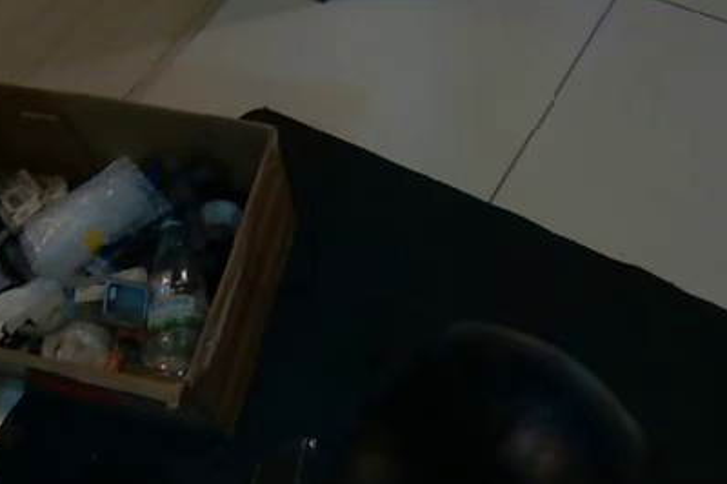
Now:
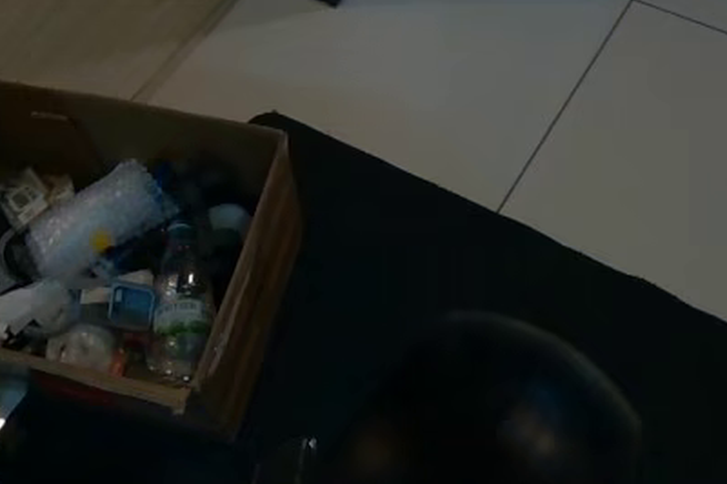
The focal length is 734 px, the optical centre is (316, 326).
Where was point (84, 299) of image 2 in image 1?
[78, 297]
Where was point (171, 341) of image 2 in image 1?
[165, 336]
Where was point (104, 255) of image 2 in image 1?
[98, 253]
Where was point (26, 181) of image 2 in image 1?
[20, 181]
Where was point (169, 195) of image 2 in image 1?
[162, 192]
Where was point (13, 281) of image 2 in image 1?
[8, 281]
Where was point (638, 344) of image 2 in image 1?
[631, 331]
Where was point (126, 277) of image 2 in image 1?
[120, 275]
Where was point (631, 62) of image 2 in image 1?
[621, 51]
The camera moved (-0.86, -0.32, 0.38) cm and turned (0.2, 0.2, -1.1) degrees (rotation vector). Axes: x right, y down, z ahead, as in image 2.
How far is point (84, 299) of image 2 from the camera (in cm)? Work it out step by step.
Match in image 1: (78, 297)
Lens distortion: small
Corrected for the turn = (78, 297) rotated by (-0.2, -0.2, 1.1) degrees = (76, 295)
Parallax in x = 76 - 84 = -8 px, too small to triangulate
Depth ≈ 65.6 cm
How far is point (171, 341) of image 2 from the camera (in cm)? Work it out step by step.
Match in image 1: (165, 336)
Lens distortion: small
Corrected for the turn = (165, 336) rotated by (-0.2, -0.2, 1.1) degrees = (162, 336)
Parallax in x = 162 - 171 = -9 px, too small to triangulate
Depth ≈ 62.0 cm
